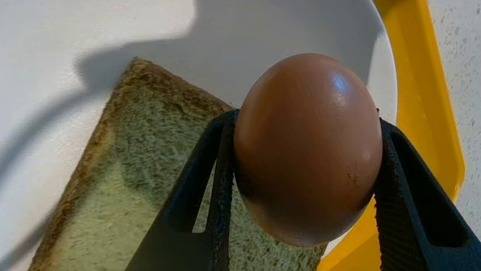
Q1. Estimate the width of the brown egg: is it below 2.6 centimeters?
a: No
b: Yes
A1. a

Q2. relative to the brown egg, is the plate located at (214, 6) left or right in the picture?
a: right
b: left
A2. b

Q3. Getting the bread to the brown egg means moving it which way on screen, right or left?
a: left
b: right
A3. b

